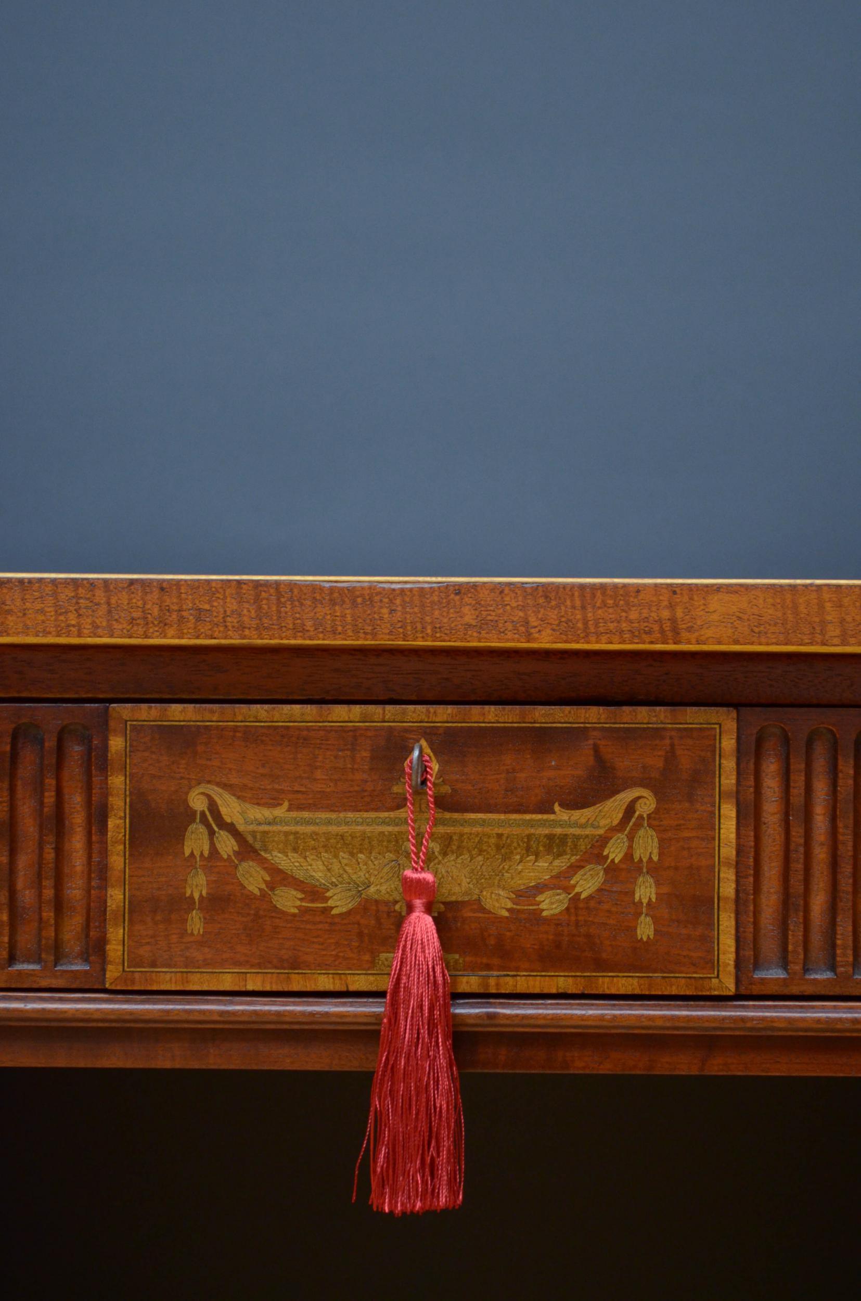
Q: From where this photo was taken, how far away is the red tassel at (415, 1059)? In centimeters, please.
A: The camera is separated from the red tassel at (415, 1059) by 35.4 cm.
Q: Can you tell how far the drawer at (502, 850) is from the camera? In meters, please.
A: From the lens, the drawer at (502, 850) is about 0.365 m away.
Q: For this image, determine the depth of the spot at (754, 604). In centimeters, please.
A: The distance between the lens and the spot at (754, 604) is 35.7 cm.
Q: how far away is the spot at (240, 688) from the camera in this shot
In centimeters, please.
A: The spot at (240, 688) lies at roughly 36.7 cm from the camera.
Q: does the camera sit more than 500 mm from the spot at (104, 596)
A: No.
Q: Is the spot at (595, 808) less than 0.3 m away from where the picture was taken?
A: No.
